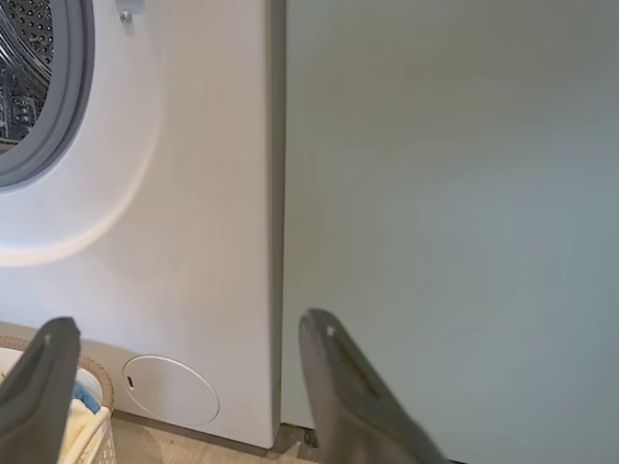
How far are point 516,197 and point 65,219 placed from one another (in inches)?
14.34

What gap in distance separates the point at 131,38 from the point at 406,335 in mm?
306

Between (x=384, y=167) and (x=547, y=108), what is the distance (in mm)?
94

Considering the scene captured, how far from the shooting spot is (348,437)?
84 millimetres

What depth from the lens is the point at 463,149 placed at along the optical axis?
1.177 ft

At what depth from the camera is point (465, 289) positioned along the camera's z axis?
1.363 ft

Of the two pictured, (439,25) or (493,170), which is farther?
(493,170)

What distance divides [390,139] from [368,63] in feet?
0.167

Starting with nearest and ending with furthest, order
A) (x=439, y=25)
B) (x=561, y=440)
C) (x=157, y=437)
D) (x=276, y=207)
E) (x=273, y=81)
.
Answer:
(x=439, y=25), (x=273, y=81), (x=276, y=207), (x=561, y=440), (x=157, y=437)

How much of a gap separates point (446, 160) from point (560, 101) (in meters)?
0.067

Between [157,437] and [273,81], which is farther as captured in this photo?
[157,437]

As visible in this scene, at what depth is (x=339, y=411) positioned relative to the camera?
85mm

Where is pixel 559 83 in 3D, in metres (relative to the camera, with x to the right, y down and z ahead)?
(0.133, -0.081, 0.331)

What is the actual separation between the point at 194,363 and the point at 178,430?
152 mm

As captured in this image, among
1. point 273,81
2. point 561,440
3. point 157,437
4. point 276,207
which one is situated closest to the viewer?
point 273,81

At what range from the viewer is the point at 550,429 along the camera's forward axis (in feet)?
1.566

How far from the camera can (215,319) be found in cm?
48.0

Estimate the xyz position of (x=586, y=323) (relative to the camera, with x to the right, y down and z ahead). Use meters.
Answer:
(0.188, 0.064, 0.414)

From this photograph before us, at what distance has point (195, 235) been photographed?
43.1 cm

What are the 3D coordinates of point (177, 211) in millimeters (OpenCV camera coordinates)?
(-105, -17, 421)

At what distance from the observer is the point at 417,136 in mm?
359

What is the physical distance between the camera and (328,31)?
1.086 feet

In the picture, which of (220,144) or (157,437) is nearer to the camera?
(220,144)
